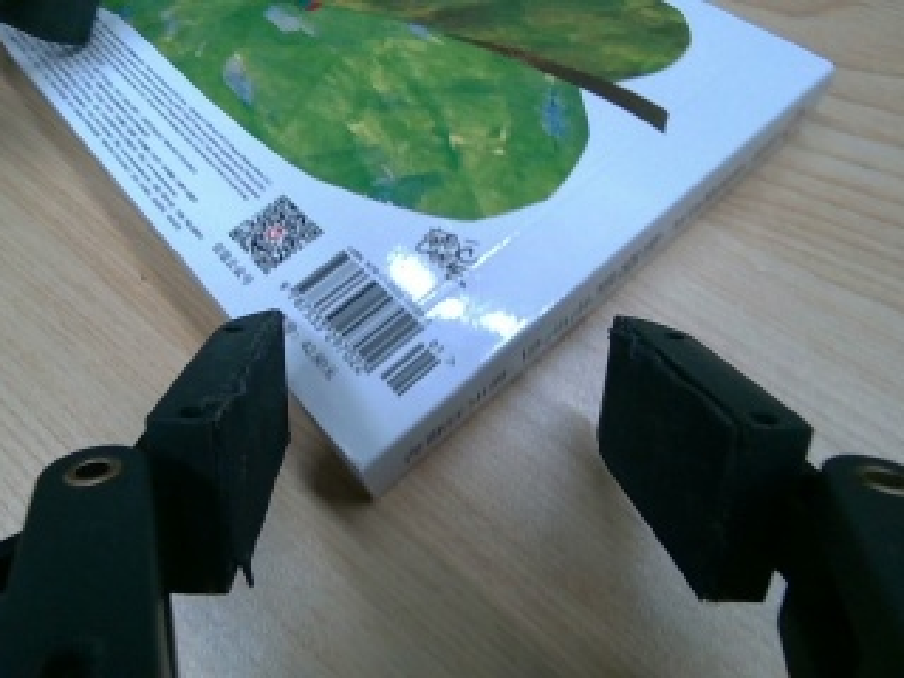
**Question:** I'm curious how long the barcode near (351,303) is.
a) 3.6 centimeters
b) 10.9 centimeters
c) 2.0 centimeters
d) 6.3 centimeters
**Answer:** c

